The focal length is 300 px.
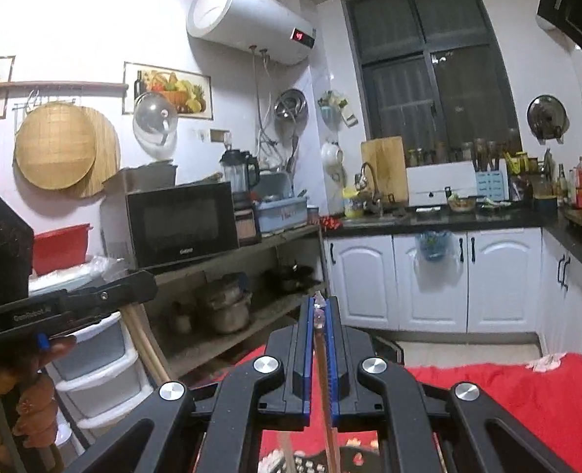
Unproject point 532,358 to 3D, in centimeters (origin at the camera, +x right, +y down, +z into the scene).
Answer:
(120.7, 63.6, 106.9)

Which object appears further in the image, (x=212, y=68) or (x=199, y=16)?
(x=212, y=68)

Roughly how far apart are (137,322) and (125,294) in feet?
0.07

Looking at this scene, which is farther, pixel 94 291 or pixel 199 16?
pixel 199 16

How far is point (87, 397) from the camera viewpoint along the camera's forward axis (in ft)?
2.33

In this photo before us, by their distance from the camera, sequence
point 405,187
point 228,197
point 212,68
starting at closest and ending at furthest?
point 228,197, point 212,68, point 405,187

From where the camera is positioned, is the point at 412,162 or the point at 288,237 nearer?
the point at 288,237

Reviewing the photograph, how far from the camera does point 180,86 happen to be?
142.5 centimetres

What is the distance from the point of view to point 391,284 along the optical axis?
1617 millimetres

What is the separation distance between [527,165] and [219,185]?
1757 mm

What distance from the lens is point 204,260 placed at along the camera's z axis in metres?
1.09

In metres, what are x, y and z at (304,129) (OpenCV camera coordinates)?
(0.088, -0.756, 2.028)

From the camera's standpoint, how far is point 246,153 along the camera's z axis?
1.37 meters

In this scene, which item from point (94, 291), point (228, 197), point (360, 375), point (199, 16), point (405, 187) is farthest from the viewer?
point (405, 187)

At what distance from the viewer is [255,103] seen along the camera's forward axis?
1867 mm

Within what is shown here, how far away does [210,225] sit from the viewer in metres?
1.05

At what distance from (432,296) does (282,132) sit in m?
1.47

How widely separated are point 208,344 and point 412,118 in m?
2.03

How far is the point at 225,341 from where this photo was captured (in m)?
1.18

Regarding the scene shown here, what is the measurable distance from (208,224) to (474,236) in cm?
123.2

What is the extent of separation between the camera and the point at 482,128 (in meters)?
1.68

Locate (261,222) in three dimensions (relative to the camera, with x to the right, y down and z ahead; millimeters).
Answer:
(-146, -67, 1466)

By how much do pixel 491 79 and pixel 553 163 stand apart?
2.435ft
